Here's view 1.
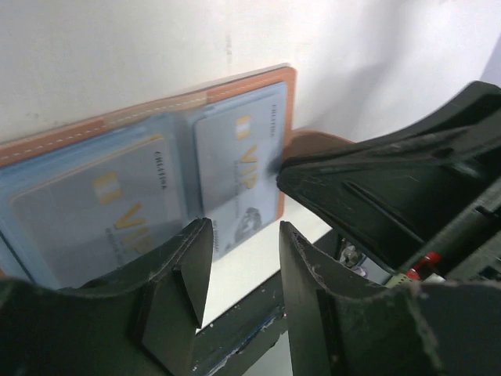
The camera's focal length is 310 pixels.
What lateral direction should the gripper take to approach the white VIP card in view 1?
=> left
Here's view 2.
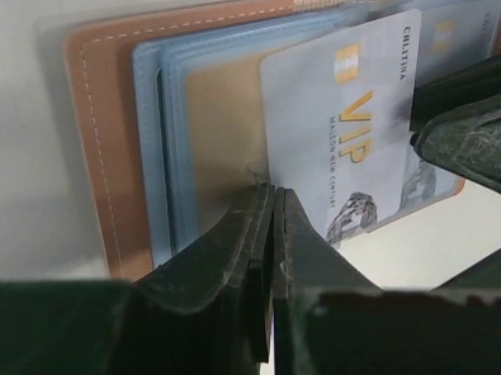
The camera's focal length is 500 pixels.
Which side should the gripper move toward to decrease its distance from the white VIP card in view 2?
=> right
